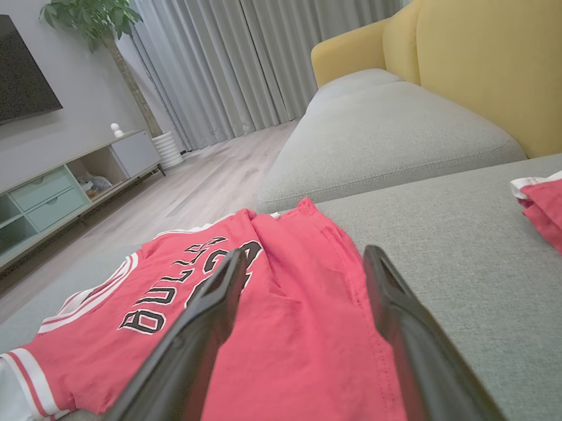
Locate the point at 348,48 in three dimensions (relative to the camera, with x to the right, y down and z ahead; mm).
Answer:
(568, -1356, 2472)

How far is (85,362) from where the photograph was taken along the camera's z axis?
10.16 inches

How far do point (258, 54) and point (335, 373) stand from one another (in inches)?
148.10

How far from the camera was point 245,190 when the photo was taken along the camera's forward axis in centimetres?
183.3

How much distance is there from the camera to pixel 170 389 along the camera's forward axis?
0.059 m

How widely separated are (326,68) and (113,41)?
208.6 cm

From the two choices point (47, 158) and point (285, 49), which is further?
point (285, 49)

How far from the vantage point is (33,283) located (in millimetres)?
1651

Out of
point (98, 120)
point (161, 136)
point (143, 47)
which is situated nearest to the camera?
point (98, 120)

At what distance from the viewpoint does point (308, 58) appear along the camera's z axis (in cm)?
335.2

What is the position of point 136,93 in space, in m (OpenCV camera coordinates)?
(-1.477, -1.195, 3.141)

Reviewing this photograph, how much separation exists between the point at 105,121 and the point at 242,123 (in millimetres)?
1507

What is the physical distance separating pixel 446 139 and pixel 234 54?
3.458 meters

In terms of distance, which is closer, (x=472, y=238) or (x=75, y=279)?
(x=472, y=238)

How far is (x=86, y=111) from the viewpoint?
9.136ft

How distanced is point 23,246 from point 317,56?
2.571 metres

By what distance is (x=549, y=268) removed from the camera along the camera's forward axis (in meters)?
0.185

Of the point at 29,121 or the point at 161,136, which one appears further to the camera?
the point at 161,136

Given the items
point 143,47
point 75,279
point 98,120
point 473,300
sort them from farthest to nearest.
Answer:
point 143,47 → point 98,120 → point 75,279 → point 473,300

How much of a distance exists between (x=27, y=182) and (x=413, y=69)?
2.318m

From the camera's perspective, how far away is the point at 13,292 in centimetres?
163.8

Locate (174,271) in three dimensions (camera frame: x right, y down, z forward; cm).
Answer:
(-13.0, 7.4, 35.6)

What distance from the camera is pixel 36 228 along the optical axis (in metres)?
1.862
